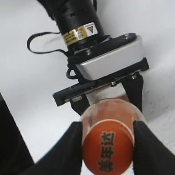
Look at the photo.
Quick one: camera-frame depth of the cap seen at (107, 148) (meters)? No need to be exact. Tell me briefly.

The depth is 0.11 m.

